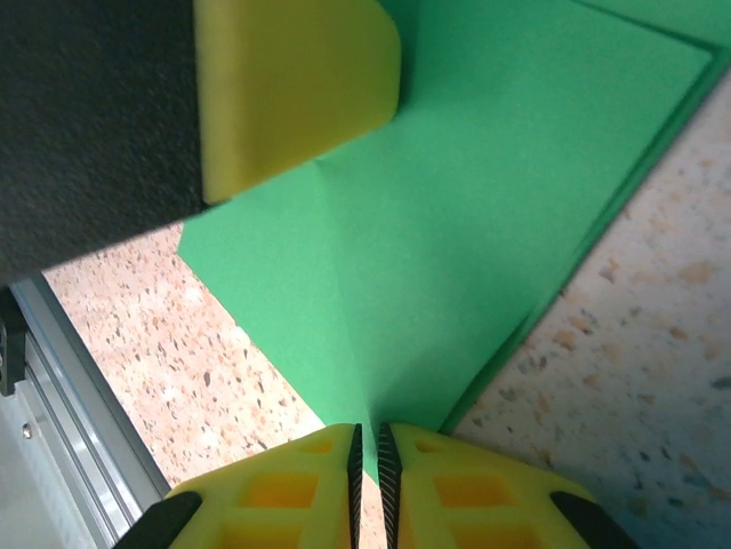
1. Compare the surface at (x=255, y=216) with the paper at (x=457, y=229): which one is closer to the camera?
the paper at (x=457, y=229)
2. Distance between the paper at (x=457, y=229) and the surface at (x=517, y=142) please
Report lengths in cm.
1.7 centimetres
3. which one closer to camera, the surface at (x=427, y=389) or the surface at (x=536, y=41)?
the surface at (x=536, y=41)
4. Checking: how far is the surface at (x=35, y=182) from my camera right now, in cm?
4.5 centimetres
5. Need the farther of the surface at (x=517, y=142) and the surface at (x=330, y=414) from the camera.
the surface at (x=330, y=414)
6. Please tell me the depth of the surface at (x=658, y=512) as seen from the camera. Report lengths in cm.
6.4 centimetres
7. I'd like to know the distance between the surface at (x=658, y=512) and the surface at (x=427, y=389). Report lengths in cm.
3.9 centimetres
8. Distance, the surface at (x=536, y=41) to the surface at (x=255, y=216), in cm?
7.2 centimetres
